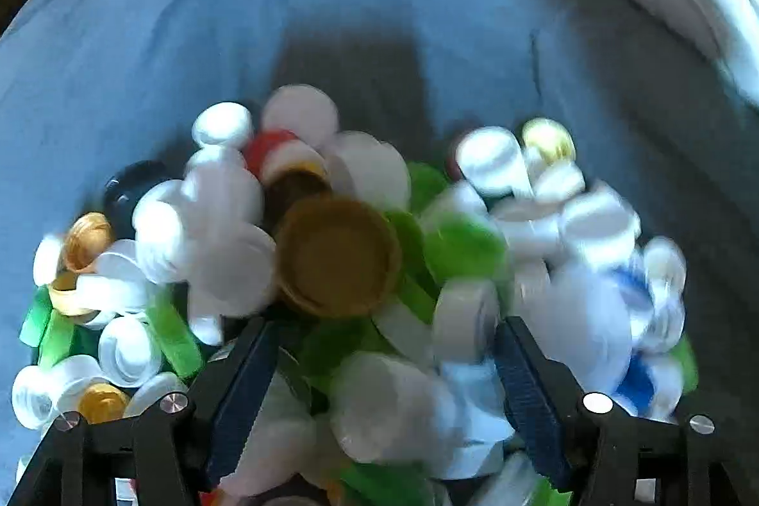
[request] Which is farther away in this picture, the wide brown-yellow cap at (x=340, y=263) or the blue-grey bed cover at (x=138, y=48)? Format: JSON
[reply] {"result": "blue-grey bed cover"}
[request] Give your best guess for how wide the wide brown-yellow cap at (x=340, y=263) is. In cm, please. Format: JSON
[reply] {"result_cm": 3.9}
